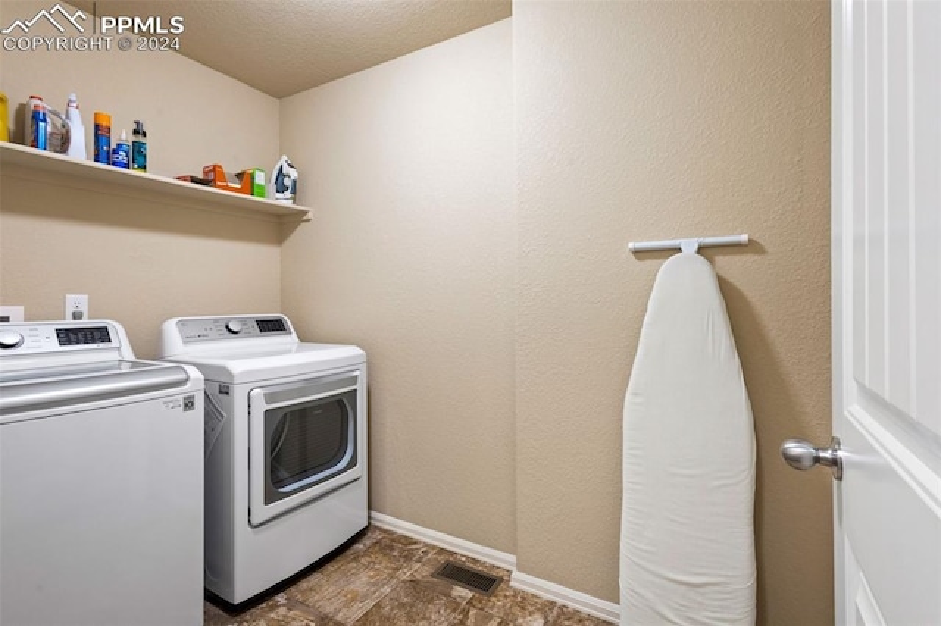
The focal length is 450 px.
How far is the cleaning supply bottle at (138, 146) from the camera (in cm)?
195.3
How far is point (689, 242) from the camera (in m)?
1.468
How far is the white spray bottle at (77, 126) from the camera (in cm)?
174.5
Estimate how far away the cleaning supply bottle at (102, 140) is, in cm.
181.8
